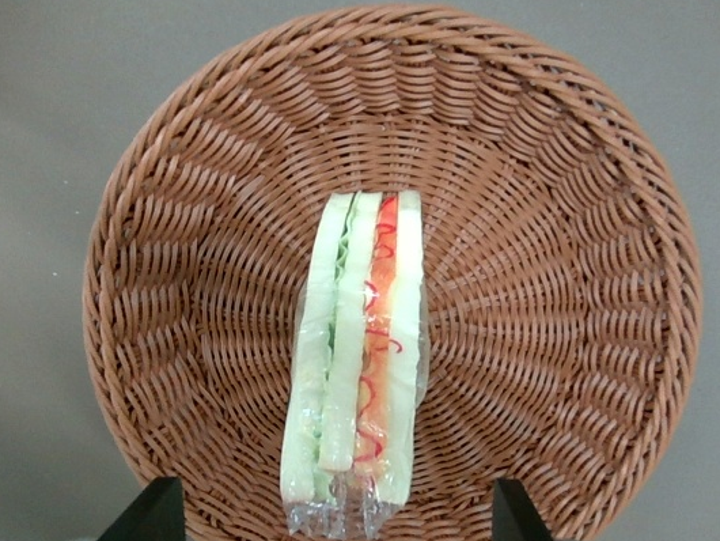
how far do the fingers have to go forward to get to the basket near (582,324)
I need it in millimeters. Answer in JSON.
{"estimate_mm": 132}
To reach the sandwich near (356,352), how far do I go left or right, up or down, forward or back? I need it in millimeters. Answer in JSON. Positive means right and down and forward.
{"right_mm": 3, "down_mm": -30, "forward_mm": 53}
which way to nudge the arm for the basket near (582,324), left or right
Answer in JSON.
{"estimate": "right"}
